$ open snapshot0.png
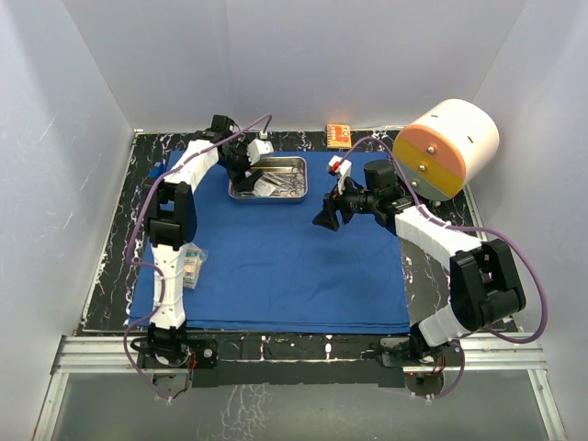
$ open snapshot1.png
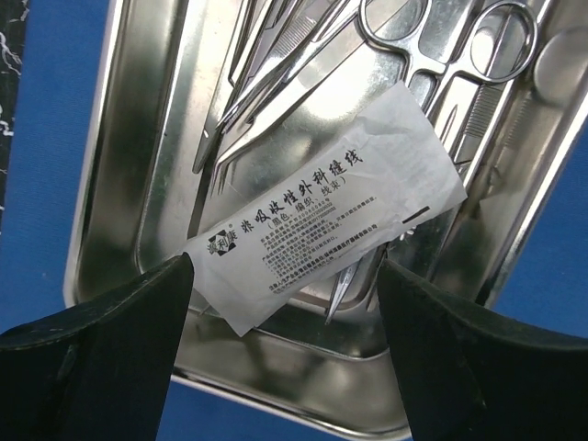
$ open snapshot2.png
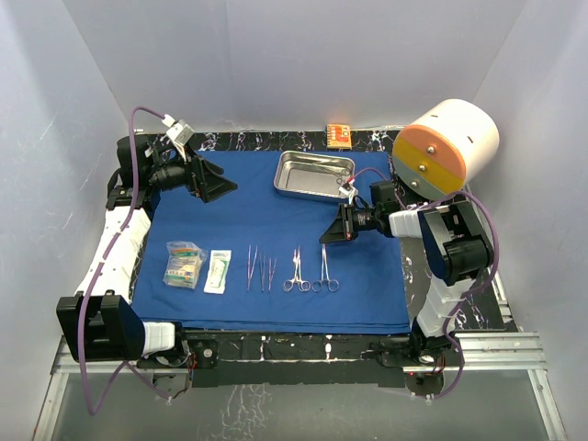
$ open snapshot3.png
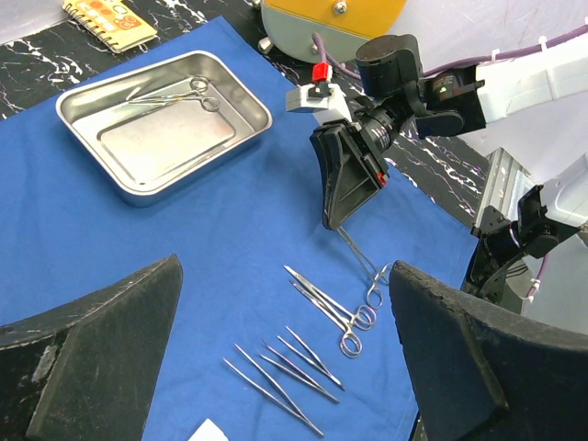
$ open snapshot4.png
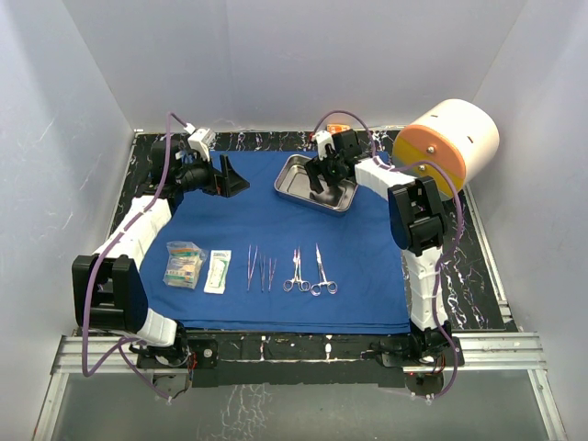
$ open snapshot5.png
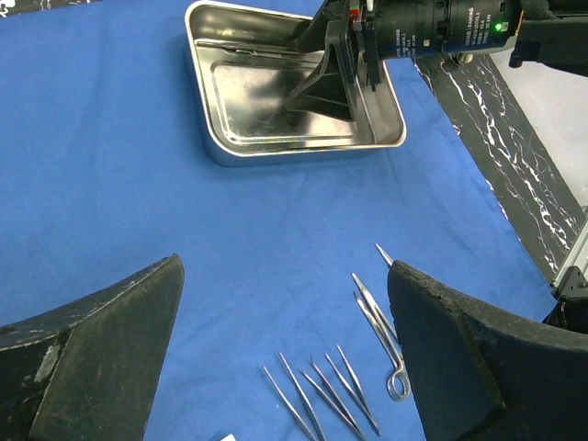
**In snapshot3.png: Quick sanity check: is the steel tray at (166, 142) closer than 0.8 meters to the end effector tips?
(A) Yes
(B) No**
(A) Yes

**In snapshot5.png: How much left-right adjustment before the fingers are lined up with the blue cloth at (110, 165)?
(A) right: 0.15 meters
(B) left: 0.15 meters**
(B) left: 0.15 meters

